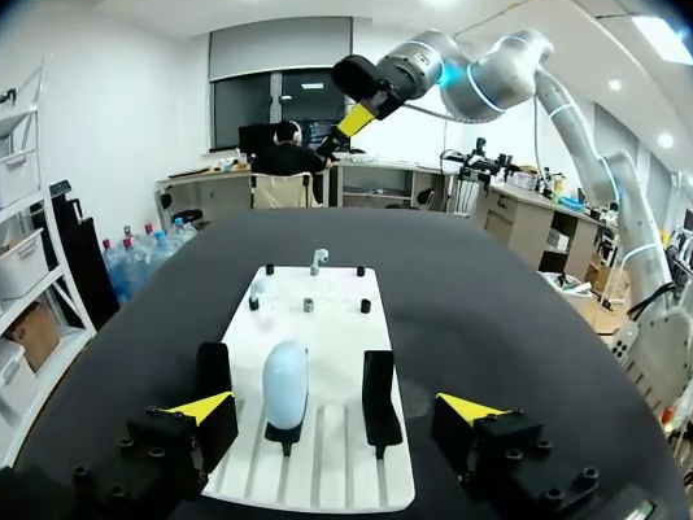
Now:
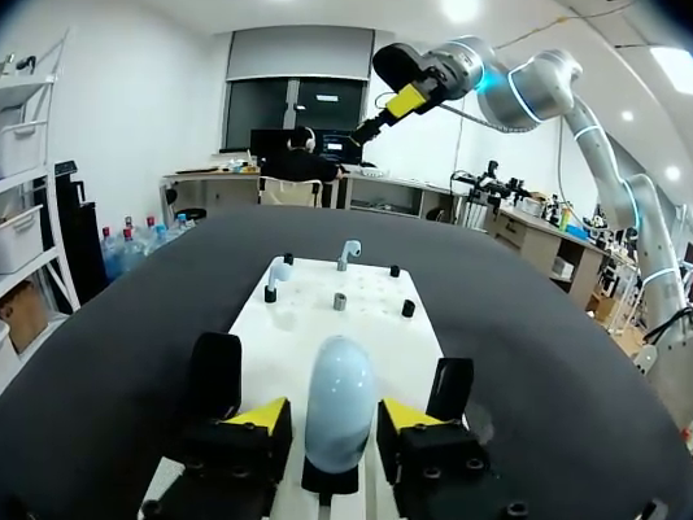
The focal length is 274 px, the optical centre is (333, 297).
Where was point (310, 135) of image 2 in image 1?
[296, 128]
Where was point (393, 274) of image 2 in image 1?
[359, 274]
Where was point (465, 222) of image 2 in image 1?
[457, 200]
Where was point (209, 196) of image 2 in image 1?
[203, 196]
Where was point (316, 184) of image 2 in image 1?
[306, 176]
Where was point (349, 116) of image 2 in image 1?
[336, 102]
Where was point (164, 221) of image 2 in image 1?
[161, 226]
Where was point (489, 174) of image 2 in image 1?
[478, 151]
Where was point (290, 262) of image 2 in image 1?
[270, 272]
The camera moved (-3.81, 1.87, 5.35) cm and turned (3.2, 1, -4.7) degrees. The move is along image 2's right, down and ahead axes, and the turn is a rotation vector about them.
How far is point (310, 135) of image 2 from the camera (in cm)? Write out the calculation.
In image 1: (296, 128)
Lens distortion: too large to triangulate
Depth ≈ 175.9 cm
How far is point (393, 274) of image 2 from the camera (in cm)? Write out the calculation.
In image 1: (359, 274)
Lens distortion: small
Corrected for the turn = (359, 274) rotated by (-3.2, -1, 4.7) degrees = (355, 291)
Shift in x = 355 - 393 = -38 px
Pixels from centre = 355 - 333 = 22 px
Depth = (focal length · move right - pixels from centre · move ahead) / shift = (274 · (-3.81) - 22 · 5.35) / (-38) = (-1043.94 - 117.7) / (-38) = -1161.64 / (-38) = 30.6 cm
